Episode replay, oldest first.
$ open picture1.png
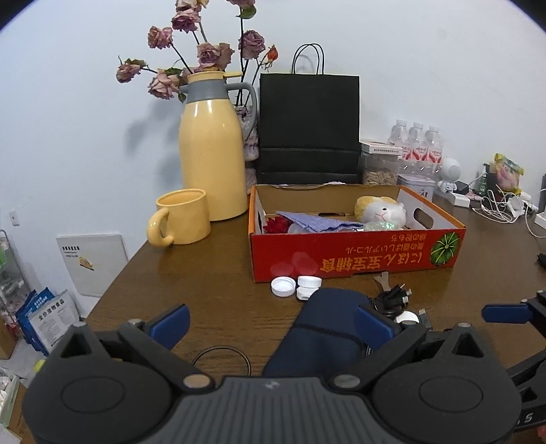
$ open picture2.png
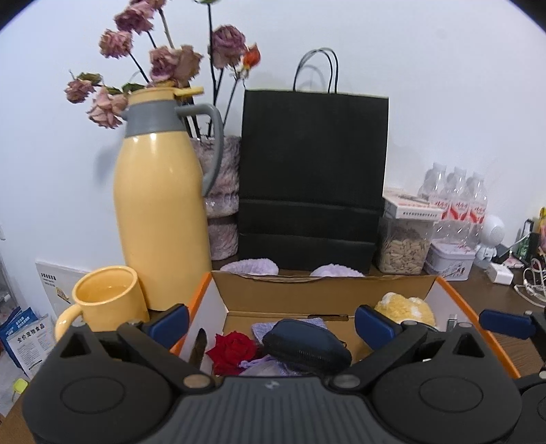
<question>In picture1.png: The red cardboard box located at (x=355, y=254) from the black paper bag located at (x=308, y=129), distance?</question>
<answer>40.2 centimeters</answer>
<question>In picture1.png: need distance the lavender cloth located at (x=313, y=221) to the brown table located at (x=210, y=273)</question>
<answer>16.5 centimeters</answer>
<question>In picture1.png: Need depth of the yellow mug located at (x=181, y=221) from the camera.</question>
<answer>41.1 centimeters</answer>
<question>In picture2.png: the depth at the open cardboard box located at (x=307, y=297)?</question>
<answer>32.3 centimeters</answer>
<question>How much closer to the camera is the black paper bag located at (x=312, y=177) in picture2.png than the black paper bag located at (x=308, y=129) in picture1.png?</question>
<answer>17.7 centimeters</answer>
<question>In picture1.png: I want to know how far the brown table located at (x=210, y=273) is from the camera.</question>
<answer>34.7 centimeters</answer>
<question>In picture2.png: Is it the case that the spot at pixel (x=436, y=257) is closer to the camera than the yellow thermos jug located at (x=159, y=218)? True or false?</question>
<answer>False</answer>
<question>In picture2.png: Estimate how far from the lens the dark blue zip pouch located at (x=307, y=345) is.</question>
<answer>16.7 centimeters</answer>
